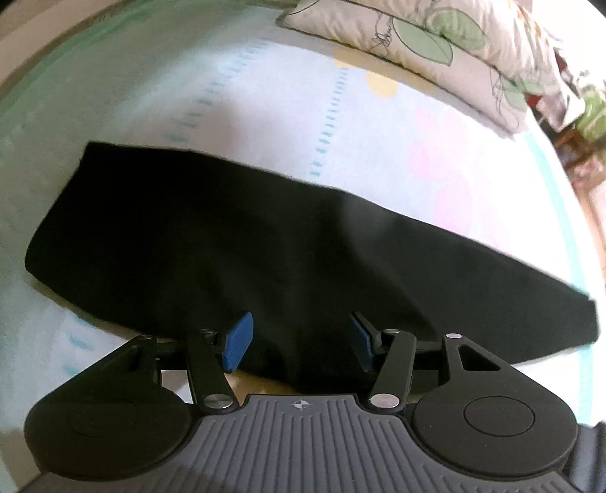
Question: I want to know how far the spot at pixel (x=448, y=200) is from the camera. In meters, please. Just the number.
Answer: 0.263

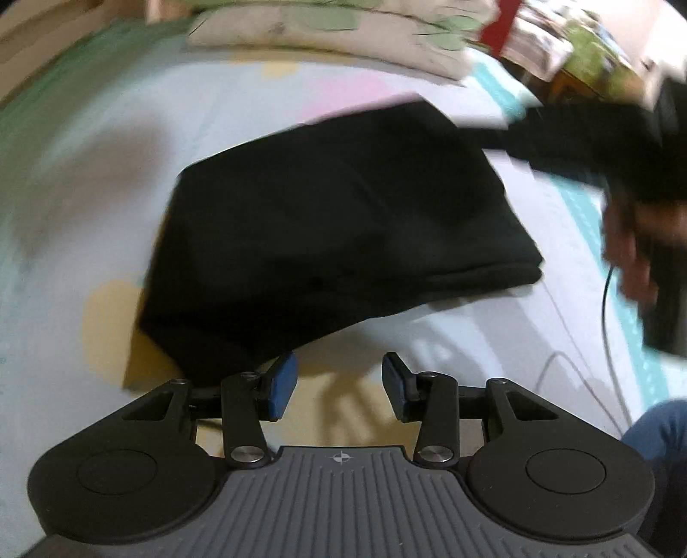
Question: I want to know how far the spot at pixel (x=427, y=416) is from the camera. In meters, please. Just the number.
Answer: 0.076

